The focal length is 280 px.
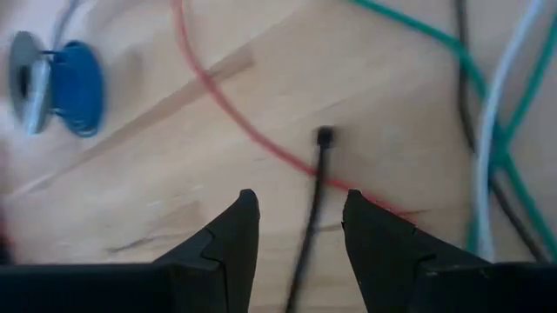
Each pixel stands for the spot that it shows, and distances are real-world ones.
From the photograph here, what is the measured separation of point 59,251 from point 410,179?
33.4cm

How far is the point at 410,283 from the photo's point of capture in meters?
0.06

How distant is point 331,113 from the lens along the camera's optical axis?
4.67 inches

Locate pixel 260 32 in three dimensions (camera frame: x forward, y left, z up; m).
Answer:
(0.131, 0.007, 0.058)

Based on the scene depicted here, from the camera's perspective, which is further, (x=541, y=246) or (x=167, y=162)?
(x=167, y=162)

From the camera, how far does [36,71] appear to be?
17.6cm

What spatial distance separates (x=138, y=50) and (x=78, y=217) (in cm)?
16.8

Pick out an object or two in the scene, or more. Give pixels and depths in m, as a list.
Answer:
- thin black ziptie (318, 188): 0.125 m

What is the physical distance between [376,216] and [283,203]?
0.06 meters

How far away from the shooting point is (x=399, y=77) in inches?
4.08

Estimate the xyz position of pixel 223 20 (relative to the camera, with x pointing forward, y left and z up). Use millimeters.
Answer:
(142, 27, 69)

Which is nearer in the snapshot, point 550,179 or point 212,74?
point 550,179

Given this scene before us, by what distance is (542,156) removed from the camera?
3.38 inches

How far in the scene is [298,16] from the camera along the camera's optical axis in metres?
0.12

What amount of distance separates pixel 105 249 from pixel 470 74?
0.27m

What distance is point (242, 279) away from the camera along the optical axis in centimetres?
7.4

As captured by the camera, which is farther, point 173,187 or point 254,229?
point 173,187

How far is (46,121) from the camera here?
0.19m
